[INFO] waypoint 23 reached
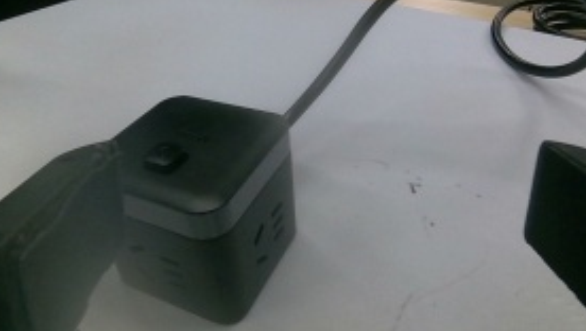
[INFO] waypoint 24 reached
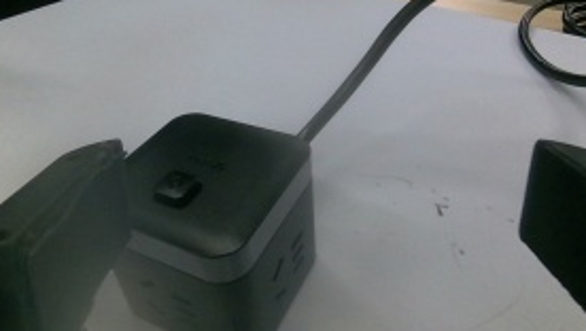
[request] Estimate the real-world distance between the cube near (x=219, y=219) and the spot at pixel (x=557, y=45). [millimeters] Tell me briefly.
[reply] Around 296 millimetres.
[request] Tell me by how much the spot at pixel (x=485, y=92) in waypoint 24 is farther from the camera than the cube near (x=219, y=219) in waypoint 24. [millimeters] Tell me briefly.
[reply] About 148 millimetres further away.
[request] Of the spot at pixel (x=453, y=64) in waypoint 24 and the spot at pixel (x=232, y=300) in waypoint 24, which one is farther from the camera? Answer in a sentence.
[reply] It's the spot at pixel (x=453, y=64) in waypoint 24.
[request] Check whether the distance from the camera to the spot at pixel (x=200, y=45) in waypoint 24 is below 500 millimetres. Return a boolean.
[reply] True
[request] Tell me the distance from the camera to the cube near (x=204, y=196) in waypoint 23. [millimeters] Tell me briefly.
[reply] Looks like 140 millimetres.
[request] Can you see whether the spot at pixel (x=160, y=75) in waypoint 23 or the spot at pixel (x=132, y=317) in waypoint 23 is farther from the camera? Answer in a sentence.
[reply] It's the spot at pixel (x=160, y=75) in waypoint 23.
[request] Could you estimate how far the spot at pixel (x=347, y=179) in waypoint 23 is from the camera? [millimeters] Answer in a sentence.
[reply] The spot at pixel (x=347, y=179) in waypoint 23 sits about 231 millimetres away.
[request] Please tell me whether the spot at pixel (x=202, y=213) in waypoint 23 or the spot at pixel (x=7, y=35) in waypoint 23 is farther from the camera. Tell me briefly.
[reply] the spot at pixel (x=7, y=35) in waypoint 23
